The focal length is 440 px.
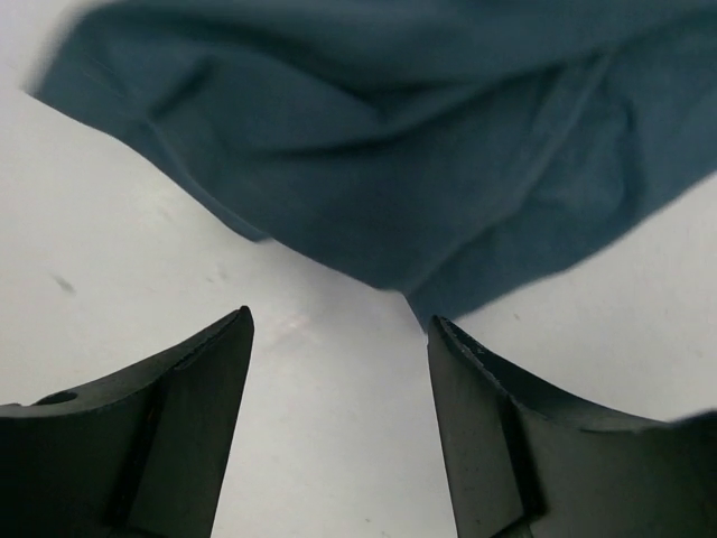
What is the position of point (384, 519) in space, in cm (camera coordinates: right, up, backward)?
(1.8, -16.0, -28.2)

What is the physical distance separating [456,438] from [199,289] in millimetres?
164

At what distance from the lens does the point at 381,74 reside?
0.179 metres

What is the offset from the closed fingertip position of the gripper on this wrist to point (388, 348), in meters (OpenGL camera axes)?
(0.024, -0.025, -0.100)

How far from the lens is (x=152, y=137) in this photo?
18.1 centimetres

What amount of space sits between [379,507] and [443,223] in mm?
188

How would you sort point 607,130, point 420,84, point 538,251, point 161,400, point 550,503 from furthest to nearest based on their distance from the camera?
point 538,251
point 607,130
point 420,84
point 161,400
point 550,503

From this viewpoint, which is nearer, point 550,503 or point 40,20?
point 550,503

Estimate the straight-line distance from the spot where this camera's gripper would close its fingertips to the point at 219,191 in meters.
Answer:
0.086

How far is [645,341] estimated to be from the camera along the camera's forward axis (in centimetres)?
26.5

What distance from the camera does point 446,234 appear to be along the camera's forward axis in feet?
0.710

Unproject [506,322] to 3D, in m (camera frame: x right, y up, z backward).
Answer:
(0.086, -0.029, -0.252)

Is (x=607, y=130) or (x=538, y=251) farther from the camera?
(x=538, y=251)

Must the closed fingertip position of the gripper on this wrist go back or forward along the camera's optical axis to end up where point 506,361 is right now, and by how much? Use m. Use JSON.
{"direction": "back", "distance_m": 0.047}

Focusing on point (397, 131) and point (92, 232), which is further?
point (92, 232)

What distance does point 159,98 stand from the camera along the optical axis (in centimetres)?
16.9

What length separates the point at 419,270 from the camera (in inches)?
8.79

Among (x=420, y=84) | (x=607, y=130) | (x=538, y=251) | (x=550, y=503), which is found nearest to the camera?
(x=550, y=503)

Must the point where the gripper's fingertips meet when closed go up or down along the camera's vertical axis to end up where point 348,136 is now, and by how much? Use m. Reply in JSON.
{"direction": "up", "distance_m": 0.076}

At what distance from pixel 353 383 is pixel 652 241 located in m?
0.189

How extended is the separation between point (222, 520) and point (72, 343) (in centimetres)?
14.0

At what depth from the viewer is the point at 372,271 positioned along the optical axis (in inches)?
8.58

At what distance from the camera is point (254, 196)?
195 mm

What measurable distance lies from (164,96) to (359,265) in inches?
4.33

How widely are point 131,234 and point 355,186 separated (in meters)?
0.115

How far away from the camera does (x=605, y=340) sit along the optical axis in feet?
0.859

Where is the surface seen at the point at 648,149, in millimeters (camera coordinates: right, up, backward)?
(138, 58, -205)
